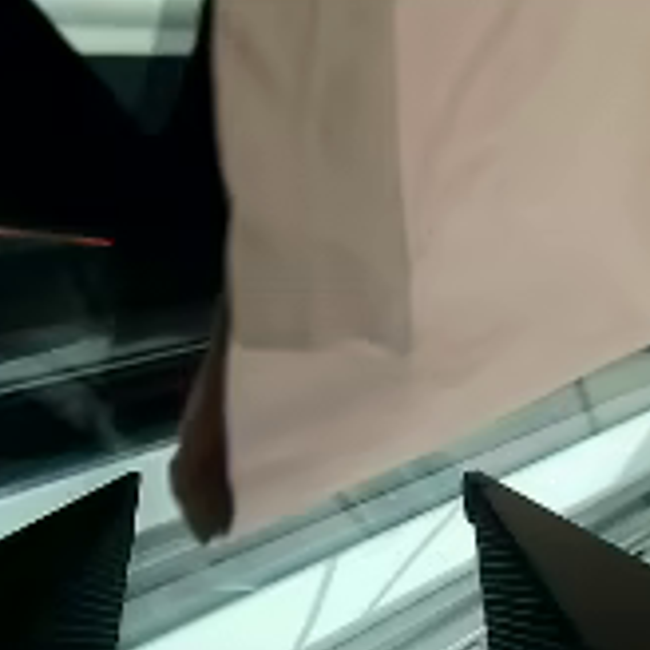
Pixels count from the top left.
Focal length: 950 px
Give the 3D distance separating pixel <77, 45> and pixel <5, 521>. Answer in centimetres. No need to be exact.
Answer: 9cm
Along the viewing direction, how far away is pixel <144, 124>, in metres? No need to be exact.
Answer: 0.14m
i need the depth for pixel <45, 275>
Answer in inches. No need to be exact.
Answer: 6in
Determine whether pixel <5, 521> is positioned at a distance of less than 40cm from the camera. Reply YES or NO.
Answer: YES
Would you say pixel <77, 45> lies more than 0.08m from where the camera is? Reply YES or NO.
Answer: YES
